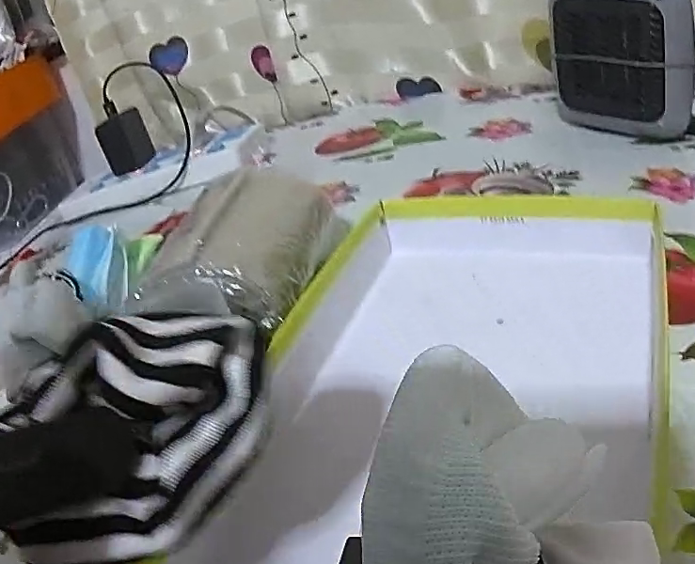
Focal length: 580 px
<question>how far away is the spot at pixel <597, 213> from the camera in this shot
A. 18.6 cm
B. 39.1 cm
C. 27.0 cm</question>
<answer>C</answer>
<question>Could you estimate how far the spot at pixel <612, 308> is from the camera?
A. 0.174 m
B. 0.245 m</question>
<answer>B</answer>
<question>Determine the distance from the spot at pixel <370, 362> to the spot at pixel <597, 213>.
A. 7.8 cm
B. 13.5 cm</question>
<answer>B</answer>
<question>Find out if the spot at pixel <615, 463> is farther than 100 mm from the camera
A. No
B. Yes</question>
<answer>B</answer>
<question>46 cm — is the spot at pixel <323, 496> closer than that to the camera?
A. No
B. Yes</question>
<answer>B</answer>
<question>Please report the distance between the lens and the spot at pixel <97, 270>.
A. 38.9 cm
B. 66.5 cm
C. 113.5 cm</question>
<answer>A</answer>
